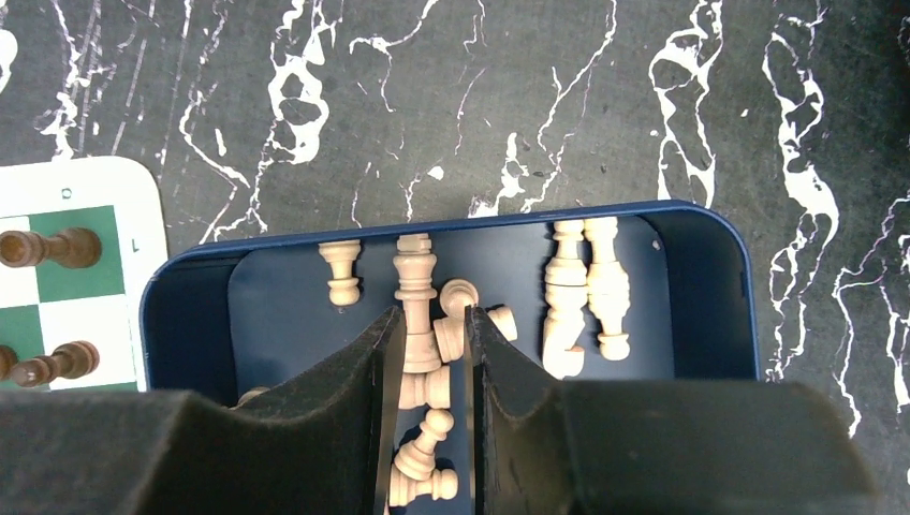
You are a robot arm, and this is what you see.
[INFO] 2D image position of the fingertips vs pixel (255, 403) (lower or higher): higher
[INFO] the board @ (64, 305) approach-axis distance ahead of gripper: 2.9 cm
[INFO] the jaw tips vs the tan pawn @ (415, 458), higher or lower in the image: higher
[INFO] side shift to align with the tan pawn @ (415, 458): left by 0.8 cm
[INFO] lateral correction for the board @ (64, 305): left
